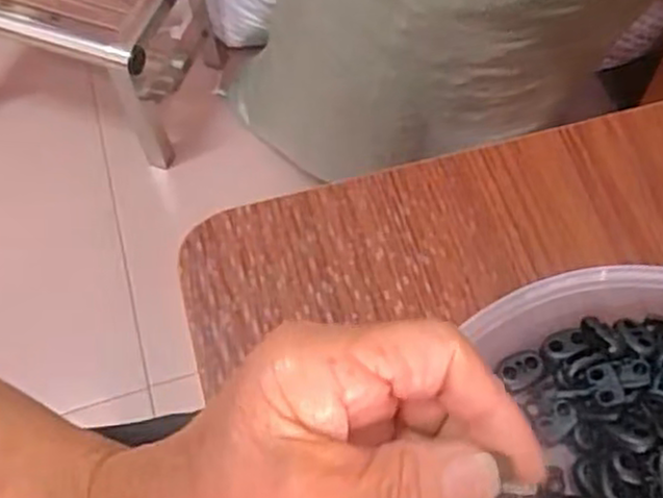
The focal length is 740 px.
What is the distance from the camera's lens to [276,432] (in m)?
0.19

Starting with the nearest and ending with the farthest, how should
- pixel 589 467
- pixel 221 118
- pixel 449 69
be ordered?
1. pixel 589 467
2. pixel 449 69
3. pixel 221 118

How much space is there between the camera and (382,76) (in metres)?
0.64

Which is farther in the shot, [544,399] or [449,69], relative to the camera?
[449,69]

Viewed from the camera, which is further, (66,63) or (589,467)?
(66,63)

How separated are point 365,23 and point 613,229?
346mm

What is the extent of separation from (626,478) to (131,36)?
0.69 m

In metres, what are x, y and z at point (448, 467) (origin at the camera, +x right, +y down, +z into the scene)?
(0.033, 0.060, 0.203)

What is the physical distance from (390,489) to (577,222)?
0.19 m

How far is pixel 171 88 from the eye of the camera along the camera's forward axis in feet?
3.27

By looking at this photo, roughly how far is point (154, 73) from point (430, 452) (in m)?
0.85

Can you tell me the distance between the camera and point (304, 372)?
0.19 m

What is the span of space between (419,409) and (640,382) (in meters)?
0.12

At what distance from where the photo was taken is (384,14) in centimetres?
59.2

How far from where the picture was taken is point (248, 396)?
0.638ft

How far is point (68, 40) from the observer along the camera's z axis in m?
0.81

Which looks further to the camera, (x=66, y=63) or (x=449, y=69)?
(x=66, y=63)

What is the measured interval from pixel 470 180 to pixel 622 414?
0.13m

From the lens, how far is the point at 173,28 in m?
1.05

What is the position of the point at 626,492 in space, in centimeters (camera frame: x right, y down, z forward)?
(11.2, 9.2, 27.2)

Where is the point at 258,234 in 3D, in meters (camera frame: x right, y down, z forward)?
(-0.032, -0.007, 0.346)

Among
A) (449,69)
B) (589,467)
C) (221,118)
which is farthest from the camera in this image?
(221,118)

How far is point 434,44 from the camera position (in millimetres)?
573
